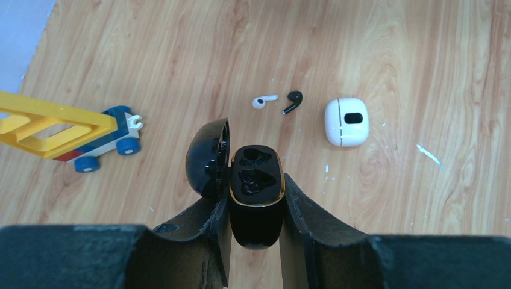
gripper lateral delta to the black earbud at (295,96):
Right 4.2 centimeters
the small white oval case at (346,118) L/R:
Right
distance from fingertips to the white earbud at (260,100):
18.3 centimeters
